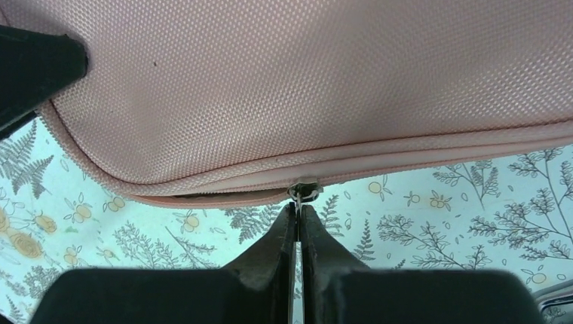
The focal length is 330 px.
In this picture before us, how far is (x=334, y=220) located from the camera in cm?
22.9

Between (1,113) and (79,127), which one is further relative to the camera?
(79,127)

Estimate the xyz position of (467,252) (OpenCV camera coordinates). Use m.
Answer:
(0.126, 0.063, 0.220)

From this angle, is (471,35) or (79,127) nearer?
(471,35)

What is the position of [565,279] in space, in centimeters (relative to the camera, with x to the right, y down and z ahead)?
(19.4, 8.1, 21.4)

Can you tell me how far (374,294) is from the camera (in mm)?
32

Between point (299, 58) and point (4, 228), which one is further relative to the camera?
point (4, 228)

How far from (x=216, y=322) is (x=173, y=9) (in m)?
0.10

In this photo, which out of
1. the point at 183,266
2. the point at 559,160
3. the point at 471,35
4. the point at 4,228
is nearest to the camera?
the point at 471,35

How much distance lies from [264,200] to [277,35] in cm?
6.2

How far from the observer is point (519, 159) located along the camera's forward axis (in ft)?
0.62

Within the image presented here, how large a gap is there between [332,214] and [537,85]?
0.15 m

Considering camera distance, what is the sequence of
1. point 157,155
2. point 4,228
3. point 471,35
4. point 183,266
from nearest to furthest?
point 471,35
point 157,155
point 183,266
point 4,228

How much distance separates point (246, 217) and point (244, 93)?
0.482 ft

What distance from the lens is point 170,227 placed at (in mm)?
260

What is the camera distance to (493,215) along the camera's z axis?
0.674 ft

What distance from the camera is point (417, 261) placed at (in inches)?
9.06

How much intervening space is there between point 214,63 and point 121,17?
0.03 meters

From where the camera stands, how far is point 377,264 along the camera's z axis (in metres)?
0.24

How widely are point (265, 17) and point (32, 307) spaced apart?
39.4 centimetres

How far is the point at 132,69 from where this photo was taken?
0.12 m

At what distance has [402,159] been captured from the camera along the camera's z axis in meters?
0.11

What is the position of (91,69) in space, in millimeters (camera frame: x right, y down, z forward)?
(-71, -34, 122)
